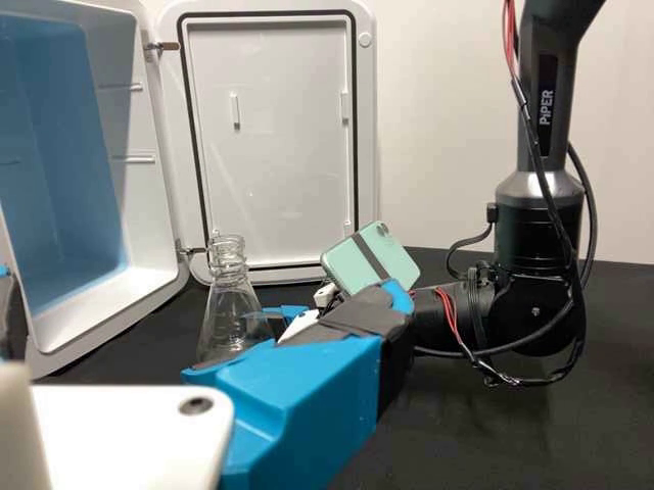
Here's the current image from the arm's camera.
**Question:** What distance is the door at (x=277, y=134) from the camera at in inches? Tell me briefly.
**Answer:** 23.7 in.

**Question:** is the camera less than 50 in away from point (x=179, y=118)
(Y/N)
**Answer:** Y.

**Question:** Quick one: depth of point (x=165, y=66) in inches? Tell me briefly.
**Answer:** The camera is 22.3 in from point (x=165, y=66).

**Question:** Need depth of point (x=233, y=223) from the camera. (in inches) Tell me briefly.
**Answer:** Roughly 24.9 in.

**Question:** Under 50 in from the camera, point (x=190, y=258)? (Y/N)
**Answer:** Y.

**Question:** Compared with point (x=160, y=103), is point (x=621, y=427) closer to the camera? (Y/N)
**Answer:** Y.

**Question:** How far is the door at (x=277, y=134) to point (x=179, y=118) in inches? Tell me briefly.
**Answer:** 4.9 in or so.

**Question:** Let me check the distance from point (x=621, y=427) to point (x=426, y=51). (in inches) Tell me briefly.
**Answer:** About 21.6 in, straight-line.

